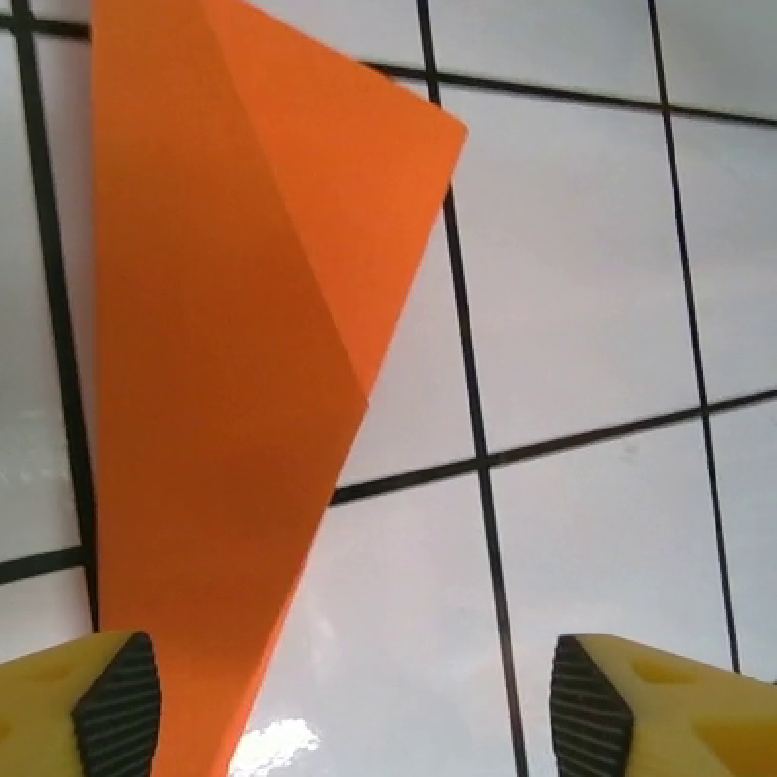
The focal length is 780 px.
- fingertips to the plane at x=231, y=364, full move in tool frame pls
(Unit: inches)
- Left: 0.9 inches, up: 0.4 inches, forward: 2.6 inches
